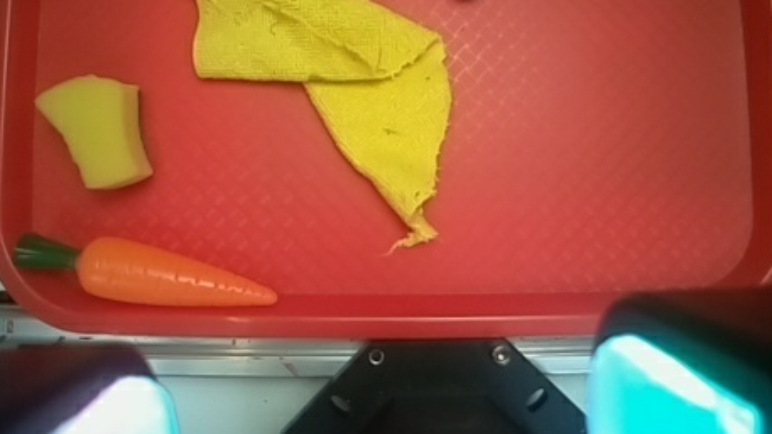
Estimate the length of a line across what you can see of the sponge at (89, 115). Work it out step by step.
Actual size ≈ 5.9 cm
Opposite edges: (84, 77), (101, 187)
Size in pixels = √((101 - 84)² + (187 - 77)²) = 111 px
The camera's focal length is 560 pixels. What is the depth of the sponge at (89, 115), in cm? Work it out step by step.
Depth = focal length × actual size / size in pixels = 560 × 5.9 / 111 = 29.8 cm
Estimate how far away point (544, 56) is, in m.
0.315
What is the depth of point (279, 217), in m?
0.303
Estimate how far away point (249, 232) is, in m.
0.302
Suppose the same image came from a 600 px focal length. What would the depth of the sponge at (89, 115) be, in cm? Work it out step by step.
Depth = focal length × actual size / size in pixels = 600 × 5.9 / 111 = 31.9 cm
